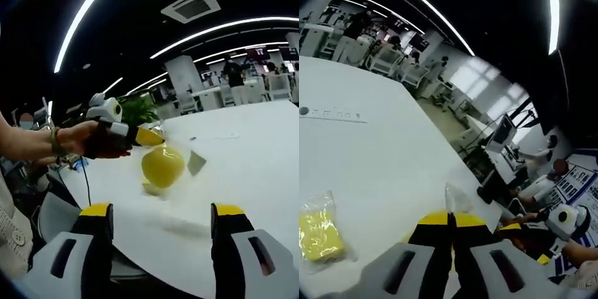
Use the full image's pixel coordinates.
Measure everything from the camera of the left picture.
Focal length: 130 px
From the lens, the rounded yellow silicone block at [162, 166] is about 23.9 cm away.
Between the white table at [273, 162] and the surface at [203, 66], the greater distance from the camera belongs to the surface at [203, 66].
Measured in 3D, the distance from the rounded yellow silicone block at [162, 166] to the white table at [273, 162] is 34.3 cm.
